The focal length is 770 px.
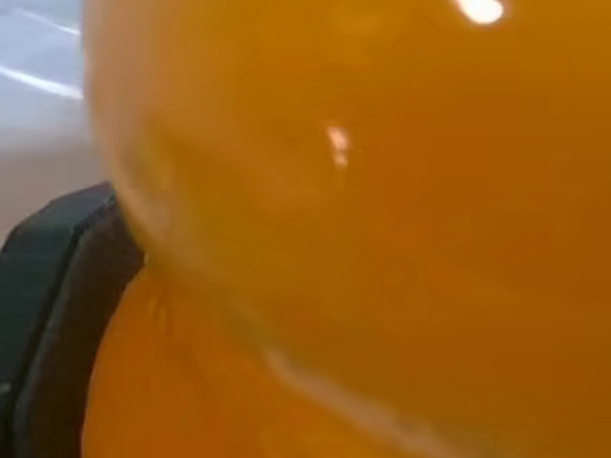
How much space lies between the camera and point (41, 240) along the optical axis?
0.231 ft

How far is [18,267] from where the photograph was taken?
0.068 m

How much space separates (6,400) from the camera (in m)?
0.062

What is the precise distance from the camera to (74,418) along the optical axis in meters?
0.068
